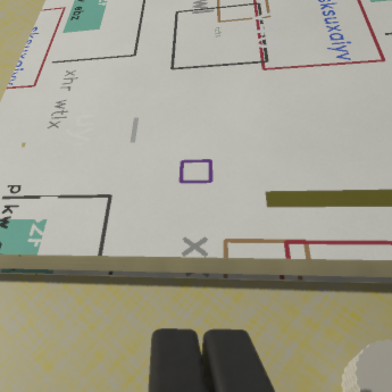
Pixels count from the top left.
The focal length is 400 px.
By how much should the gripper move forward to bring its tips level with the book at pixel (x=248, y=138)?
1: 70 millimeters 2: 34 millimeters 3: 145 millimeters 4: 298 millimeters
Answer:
1
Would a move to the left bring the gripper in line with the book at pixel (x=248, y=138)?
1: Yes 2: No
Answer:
2
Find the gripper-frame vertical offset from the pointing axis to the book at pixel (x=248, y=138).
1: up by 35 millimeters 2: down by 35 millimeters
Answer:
1
